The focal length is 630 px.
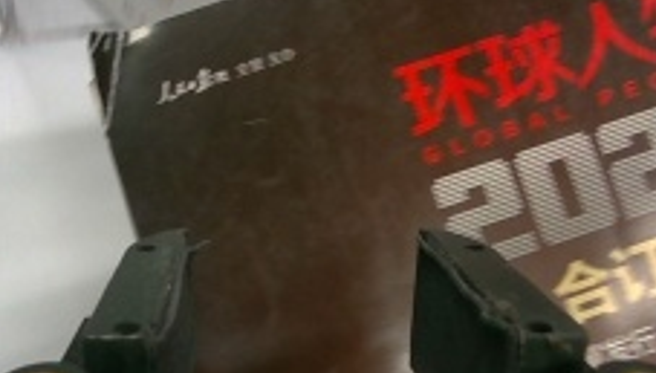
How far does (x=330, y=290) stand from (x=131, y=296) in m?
0.071

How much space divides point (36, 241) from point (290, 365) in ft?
0.394

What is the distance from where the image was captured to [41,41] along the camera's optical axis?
0.273 metres

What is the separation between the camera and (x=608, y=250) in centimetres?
15.3

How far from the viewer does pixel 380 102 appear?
15.0 centimetres

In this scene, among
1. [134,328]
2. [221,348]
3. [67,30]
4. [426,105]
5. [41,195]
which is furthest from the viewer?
[67,30]

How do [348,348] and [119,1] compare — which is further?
[119,1]

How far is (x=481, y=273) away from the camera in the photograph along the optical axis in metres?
0.087

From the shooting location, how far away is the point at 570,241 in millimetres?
152

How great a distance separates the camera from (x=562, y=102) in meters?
0.156

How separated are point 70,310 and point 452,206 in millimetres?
128

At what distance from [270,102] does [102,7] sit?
0.601ft

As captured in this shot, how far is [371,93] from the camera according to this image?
0.494 ft

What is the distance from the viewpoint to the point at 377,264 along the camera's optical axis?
144 mm

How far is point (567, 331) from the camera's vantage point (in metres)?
0.072

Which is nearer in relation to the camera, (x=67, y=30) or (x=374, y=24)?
(x=374, y=24)

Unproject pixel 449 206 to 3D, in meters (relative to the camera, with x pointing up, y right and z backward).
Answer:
(-0.005, 0.027, -0.149)

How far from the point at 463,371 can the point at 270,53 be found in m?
0.092

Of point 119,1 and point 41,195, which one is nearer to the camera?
point 41,195

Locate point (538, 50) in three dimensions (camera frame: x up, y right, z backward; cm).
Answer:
(3.2, 4.9, -15.7)

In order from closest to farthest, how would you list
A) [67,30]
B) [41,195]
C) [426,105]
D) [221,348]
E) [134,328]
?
[134,328]
[221,348]
[426,105]
[41,195]
[67,30]

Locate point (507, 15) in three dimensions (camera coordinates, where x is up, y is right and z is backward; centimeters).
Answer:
(4.0, 4.2, -15.7)

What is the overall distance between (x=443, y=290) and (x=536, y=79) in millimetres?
83
